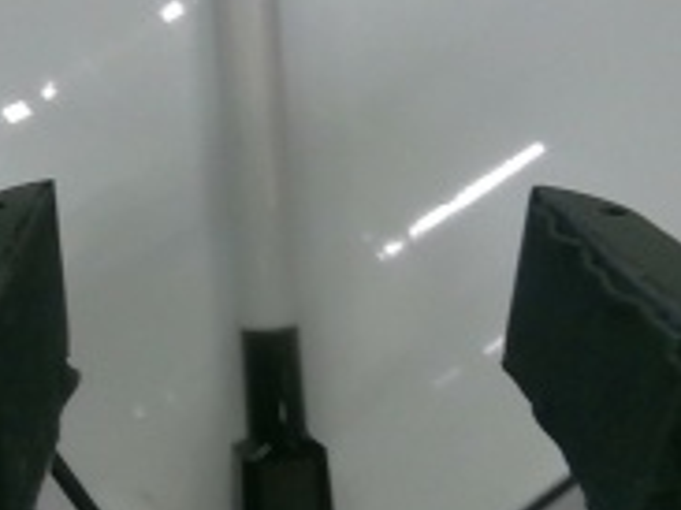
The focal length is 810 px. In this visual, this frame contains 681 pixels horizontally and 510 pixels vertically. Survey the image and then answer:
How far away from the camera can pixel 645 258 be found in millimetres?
96

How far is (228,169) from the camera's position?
139 mm

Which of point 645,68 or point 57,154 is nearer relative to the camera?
point 57,154

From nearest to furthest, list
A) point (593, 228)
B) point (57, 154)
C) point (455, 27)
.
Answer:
1. point (593, 228)
2. point (57, 154)
3. point (455, 27)

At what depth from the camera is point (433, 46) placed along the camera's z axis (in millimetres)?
150

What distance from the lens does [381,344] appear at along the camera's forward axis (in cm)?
14.7

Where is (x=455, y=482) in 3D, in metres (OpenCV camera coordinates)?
(0.021, 0.043, 0.152)

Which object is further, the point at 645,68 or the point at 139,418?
the point at 645,68

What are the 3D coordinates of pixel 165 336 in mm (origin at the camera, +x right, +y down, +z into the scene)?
(-30, 14, 135)

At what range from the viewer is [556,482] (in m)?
0.159

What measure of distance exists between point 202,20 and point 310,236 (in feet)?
0.134

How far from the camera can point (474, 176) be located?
0.153 meters

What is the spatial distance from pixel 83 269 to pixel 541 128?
0.087m

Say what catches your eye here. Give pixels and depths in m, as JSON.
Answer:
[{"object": "marker", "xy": [254, 225], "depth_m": 0.140}]

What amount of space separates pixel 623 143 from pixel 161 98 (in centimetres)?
8.7

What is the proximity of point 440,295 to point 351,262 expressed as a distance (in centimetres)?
1.8

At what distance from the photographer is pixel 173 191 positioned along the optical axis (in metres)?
0.136

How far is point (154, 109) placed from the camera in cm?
13.5
